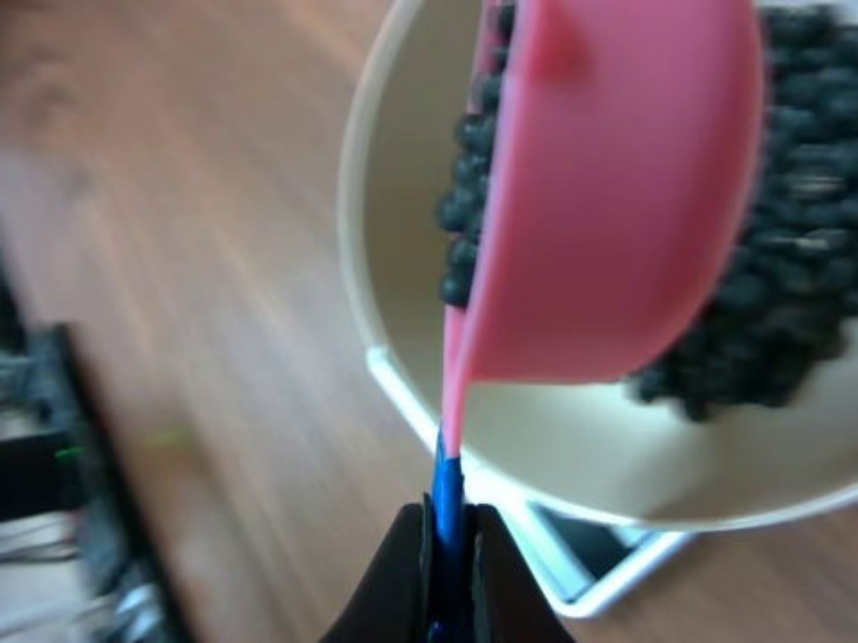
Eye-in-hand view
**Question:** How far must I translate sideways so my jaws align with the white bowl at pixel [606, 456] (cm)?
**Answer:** 4.1 centimeters to the right

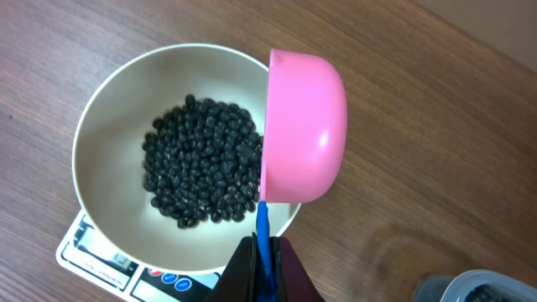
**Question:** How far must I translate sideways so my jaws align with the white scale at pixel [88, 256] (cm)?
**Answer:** 16.5 centimeters to the left

